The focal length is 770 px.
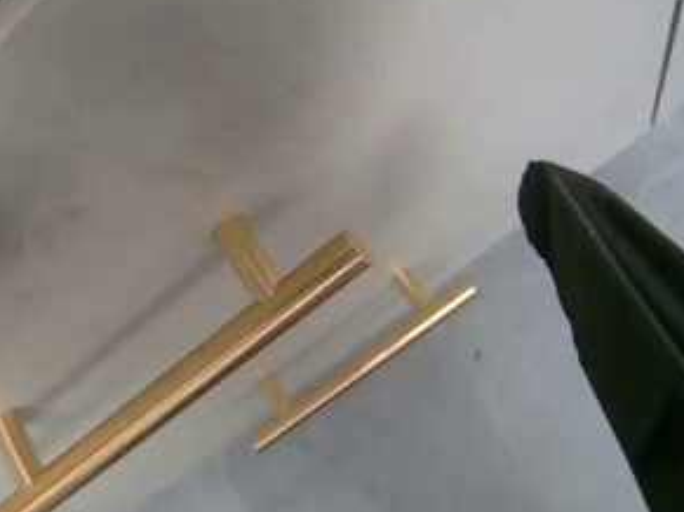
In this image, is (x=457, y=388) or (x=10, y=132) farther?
(x=457, y=388)

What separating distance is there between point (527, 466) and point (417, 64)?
484 millimetres

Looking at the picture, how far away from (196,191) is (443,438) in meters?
0.494

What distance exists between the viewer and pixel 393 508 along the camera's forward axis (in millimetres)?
647

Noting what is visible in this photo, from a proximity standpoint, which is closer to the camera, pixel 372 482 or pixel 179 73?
pixel 179 73

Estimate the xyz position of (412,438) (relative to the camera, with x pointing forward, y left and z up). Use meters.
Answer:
(0.644, -0.051, -0.144)

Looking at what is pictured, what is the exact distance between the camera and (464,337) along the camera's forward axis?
0.634 meters

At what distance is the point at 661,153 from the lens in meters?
0.601

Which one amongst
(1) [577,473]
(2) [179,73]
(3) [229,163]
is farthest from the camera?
(1) [577,473]

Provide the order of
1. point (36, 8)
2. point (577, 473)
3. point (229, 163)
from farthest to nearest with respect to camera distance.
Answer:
point (577, 473), point (229, 163), point (36, 8)

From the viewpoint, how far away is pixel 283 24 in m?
0.149

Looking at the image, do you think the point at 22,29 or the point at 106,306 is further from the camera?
the point at 106,306

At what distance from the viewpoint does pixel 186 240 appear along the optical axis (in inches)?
7.98

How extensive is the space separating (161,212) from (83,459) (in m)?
0.080

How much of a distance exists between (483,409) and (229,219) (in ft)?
1.521

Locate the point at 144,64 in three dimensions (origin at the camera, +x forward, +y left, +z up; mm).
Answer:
(131, 35, 34)

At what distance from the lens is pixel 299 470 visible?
0.666m

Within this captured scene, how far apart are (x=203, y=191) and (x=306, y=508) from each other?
53.0 centimetres

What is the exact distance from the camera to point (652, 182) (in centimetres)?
60.2

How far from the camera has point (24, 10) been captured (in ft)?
0.342

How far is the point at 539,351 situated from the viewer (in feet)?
2.041

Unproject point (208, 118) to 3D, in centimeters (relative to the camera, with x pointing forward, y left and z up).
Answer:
(16.0, 2.9, 2.9)

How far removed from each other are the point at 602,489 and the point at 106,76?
1.886 ft
